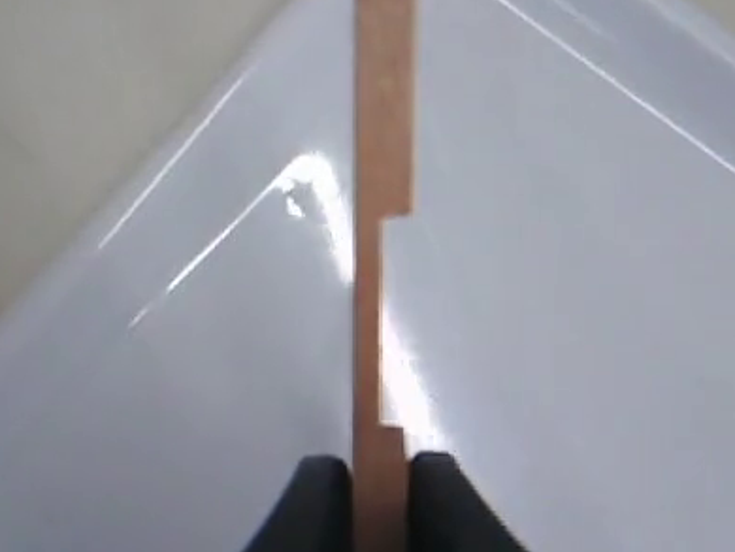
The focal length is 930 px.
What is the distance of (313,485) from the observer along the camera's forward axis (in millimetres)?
105

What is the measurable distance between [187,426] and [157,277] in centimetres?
3.0

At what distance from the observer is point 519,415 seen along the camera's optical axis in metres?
0.18

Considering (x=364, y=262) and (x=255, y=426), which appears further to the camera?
(x=255, y=426)

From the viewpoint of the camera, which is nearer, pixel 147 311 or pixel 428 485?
pixel 428 485

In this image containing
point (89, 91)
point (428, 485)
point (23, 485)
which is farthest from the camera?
point (89, 91)

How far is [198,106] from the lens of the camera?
0.618ft

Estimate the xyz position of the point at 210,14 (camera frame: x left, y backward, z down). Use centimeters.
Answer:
(3.3, -19.9, -5.6)

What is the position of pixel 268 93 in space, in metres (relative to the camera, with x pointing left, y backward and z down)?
(0.020, -0.192, -0.038)

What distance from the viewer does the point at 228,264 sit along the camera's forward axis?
0.18 metres

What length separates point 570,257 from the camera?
19.1 cm

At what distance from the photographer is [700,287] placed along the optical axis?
0.19 m

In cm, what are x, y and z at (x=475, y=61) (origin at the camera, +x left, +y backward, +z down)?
(-2.3, -20.0, -4.6)

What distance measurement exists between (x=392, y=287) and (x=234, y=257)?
3.2 cm

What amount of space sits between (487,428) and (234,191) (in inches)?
2.73

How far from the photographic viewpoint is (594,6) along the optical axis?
204 mm

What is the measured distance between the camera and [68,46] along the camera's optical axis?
0.20 m

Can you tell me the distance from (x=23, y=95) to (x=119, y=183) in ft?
0.09

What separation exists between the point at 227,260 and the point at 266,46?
4.6 centimetres

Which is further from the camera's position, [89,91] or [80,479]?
[89,91]

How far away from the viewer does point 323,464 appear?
0.11 metres

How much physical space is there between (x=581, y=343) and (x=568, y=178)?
0.04 metres

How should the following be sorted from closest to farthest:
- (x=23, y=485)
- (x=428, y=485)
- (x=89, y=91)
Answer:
(x=428, y=485), (x=23, y=485), (x=89, y=91)
